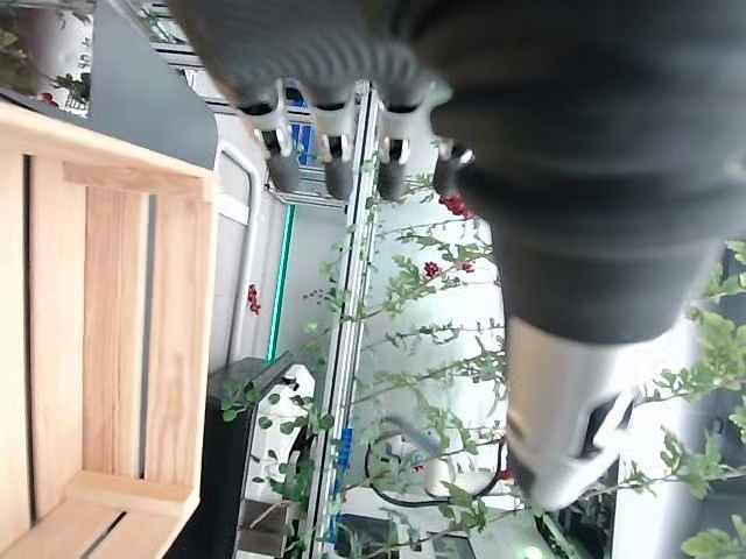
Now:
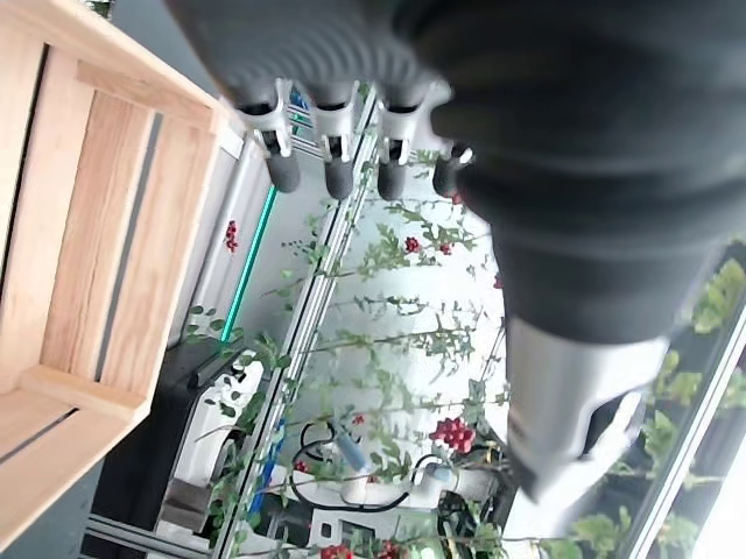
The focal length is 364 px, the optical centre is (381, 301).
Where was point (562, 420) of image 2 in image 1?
on the gripper
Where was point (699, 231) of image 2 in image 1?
on the gripper
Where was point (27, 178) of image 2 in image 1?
[35, 287]
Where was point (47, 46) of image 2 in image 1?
[27, 156]
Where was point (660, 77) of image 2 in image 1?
on the gripper
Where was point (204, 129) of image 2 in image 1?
[199, 200]
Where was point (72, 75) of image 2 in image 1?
[60, 177]
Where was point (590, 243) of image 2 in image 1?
on the gripper
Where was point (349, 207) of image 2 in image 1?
[361, 246]
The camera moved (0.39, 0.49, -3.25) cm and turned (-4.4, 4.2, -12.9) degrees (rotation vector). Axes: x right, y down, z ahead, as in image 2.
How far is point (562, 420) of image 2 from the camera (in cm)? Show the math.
In image 1: it moves with the camera, so can't triangulate
Depth by eye ≈ 9.2 cm
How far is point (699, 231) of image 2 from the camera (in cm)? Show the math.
In image 1: it moves with the camera, so can't triangulate
Depth by eye ≈ 5.9 cm
